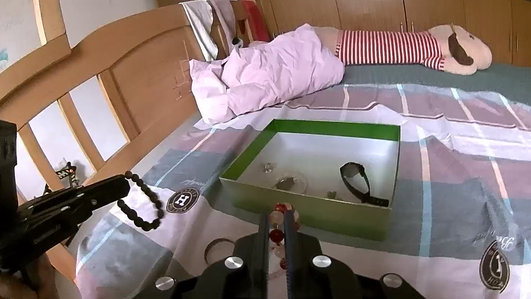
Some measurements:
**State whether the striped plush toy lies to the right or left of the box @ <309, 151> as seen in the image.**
right

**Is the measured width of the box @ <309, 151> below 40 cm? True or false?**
true

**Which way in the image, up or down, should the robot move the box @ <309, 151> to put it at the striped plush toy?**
up

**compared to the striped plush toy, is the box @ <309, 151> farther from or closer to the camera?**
closer

